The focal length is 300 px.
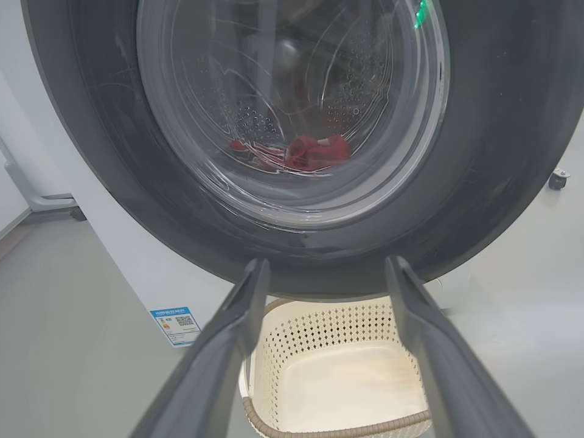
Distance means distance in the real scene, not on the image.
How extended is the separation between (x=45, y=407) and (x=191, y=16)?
67.6cm

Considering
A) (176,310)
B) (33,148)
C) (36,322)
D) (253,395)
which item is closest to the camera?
(253,395)

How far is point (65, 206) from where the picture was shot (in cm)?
108.9

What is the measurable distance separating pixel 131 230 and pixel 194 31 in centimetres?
26.2

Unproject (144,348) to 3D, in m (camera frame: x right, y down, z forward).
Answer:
(-0.297, 0.262, 0.614)

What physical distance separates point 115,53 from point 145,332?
0.547m

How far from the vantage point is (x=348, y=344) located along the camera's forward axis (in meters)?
0.534

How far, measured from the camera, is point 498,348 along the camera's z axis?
1.612ft

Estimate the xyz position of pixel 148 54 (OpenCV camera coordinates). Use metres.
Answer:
(-0.147, -0.169, 0.323)

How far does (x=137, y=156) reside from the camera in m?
0.352

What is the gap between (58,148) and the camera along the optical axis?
14.14 inches

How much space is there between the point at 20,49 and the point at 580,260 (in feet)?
3.444

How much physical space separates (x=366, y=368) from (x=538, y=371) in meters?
0.296

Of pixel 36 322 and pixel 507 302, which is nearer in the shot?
pixel 507 302

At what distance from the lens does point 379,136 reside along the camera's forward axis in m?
0.374

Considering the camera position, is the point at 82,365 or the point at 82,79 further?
the point at 82,365

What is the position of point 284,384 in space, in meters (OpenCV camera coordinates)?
(-0.013, 0.282, 0.496)

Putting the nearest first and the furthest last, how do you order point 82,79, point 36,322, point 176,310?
point 82,79, point 176,310, point 36,322

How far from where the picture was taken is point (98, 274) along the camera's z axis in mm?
824

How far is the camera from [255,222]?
40.4 cm

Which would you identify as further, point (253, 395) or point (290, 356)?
point (290, 356)

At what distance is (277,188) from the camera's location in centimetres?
41.9

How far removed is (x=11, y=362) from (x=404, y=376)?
2.563 ft
